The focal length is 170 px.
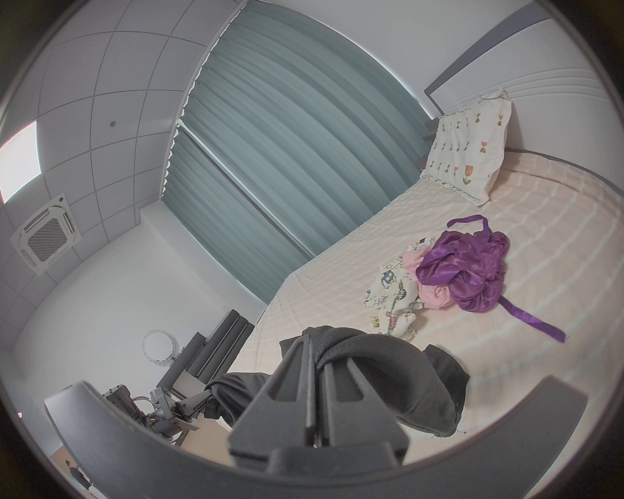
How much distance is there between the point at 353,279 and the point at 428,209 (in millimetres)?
505

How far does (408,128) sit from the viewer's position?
1085 mm

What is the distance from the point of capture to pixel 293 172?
5.162 ft

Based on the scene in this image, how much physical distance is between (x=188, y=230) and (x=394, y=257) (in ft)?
10.510

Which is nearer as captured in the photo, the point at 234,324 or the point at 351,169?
the point at 351,169

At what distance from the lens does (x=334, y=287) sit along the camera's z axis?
2.923 ft

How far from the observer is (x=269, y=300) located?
9.373ft

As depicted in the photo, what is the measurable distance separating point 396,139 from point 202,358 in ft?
11.082

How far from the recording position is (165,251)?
2.273 meters

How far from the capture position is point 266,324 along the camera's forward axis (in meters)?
1.219

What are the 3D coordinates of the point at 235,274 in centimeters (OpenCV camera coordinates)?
(-132.0, 43.4, 277.4)

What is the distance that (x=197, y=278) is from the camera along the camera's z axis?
96.25 inches

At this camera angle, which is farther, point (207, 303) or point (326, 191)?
point (207, 303)

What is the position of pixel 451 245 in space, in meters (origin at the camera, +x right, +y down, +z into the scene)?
(0.336, -0.010, 0.331)

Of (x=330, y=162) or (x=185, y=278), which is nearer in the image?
(x=330, y=162)

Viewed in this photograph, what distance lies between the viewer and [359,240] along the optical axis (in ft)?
3.606

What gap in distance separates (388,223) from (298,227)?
114.5cm

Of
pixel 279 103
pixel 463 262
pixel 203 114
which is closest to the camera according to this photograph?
pixel 463 262

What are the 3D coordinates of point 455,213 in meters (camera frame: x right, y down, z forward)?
(0.559, -0.140, 0.523)

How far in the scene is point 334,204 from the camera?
1635 millimetres

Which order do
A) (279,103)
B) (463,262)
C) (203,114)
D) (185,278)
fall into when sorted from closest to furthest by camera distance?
1. (463,262)
2. (279,103)
3. (203,114)
4. (185,278)

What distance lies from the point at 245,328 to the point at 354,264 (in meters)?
2.410

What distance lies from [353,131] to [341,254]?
1053 mm
